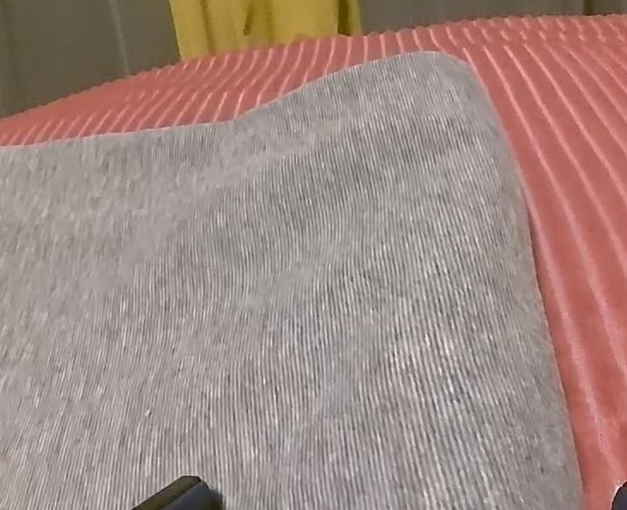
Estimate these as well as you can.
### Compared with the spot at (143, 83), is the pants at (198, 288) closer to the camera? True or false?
true

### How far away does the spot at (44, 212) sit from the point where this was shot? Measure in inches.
~9.2 inches

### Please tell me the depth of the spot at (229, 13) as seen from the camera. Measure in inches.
~42.5 inches

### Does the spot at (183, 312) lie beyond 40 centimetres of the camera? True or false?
false

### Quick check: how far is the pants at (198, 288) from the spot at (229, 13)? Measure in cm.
~100.5 centimetres

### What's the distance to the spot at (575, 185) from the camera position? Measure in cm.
~23.6 centimetres

